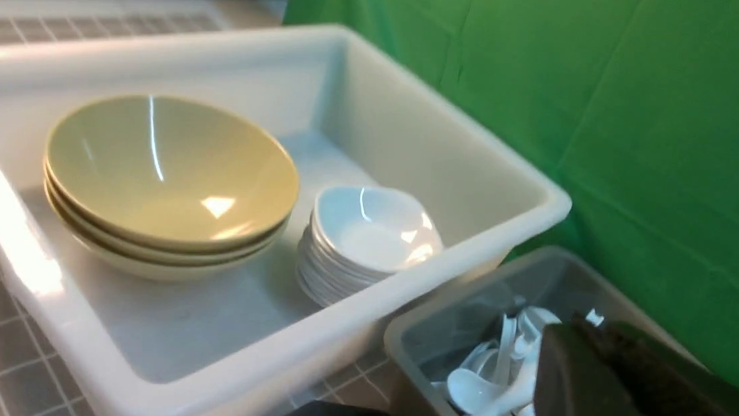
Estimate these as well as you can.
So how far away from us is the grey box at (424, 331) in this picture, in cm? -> 53
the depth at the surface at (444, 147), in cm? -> 74
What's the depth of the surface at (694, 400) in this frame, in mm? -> 83
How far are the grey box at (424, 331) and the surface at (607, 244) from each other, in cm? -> 24
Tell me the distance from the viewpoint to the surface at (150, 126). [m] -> 0.63
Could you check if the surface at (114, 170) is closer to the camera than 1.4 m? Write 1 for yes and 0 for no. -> 1
